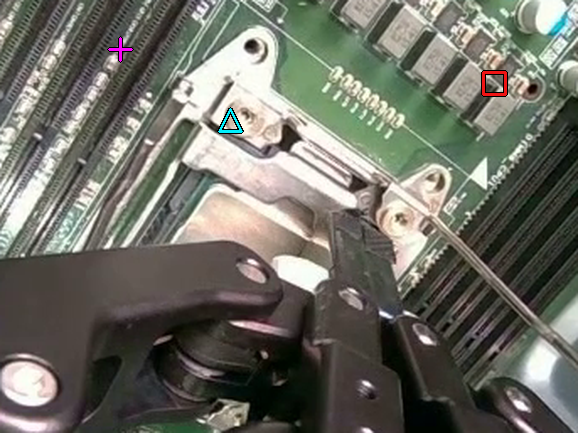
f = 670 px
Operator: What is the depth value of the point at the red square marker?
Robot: Looks like 0.162 m.
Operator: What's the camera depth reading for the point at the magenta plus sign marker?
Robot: Looks like 0.143 m.
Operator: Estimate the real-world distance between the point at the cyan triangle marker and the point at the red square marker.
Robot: Roughly 0.064 m in a straight line.
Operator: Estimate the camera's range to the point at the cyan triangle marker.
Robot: The camera is 0.148 m from the point at the cyan triangle marker.
